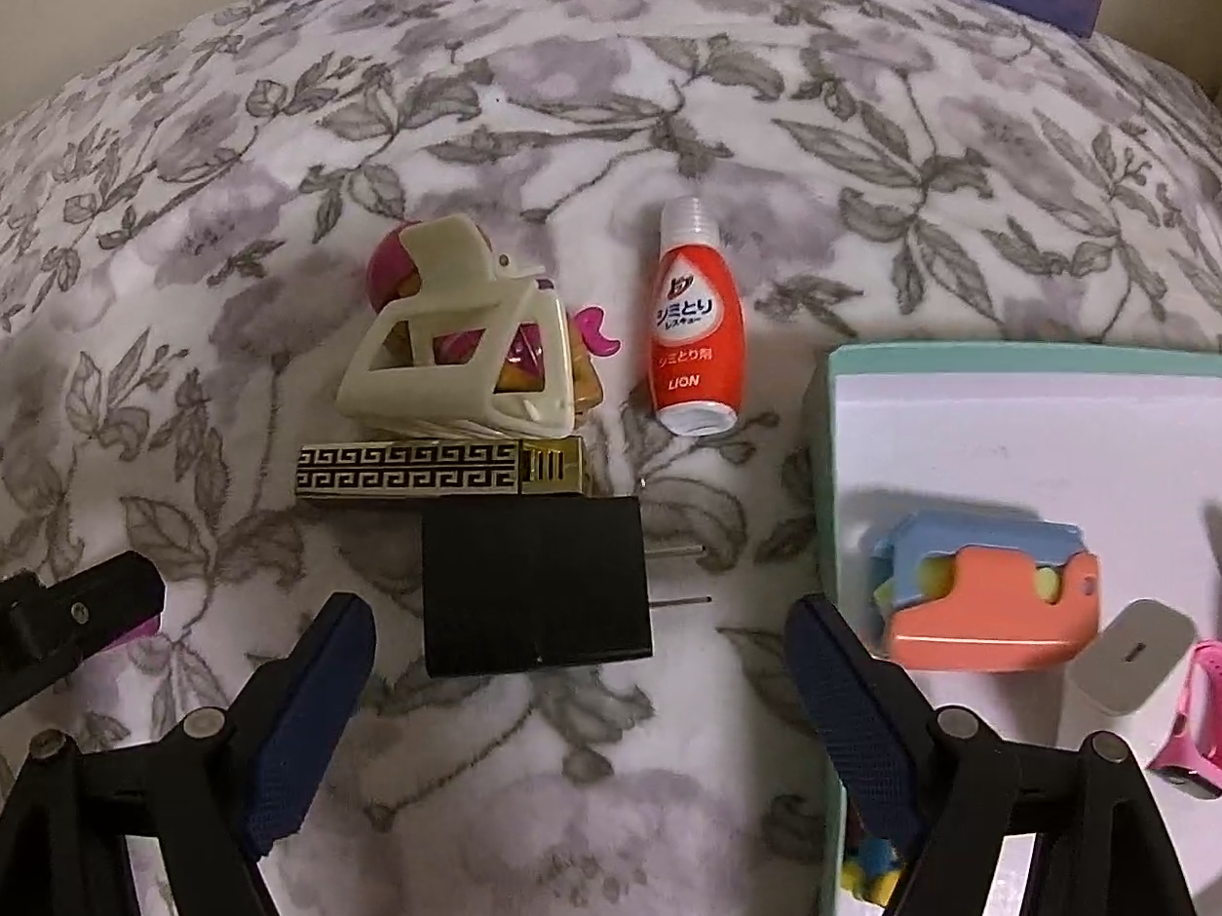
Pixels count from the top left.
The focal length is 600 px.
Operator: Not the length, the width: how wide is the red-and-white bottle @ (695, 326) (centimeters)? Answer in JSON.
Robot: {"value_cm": 2.6}
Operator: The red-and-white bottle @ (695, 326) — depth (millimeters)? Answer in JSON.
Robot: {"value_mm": 155}
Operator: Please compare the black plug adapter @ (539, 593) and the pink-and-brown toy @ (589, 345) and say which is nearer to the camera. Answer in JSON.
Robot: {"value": "black plug adapter"}
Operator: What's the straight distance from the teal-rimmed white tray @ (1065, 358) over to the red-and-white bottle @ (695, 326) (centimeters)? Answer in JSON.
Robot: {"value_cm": 11.8}
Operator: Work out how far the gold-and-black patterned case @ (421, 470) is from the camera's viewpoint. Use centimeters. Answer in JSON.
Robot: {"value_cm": 15.0}
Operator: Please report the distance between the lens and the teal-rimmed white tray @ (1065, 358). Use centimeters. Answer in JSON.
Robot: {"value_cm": 13.4}
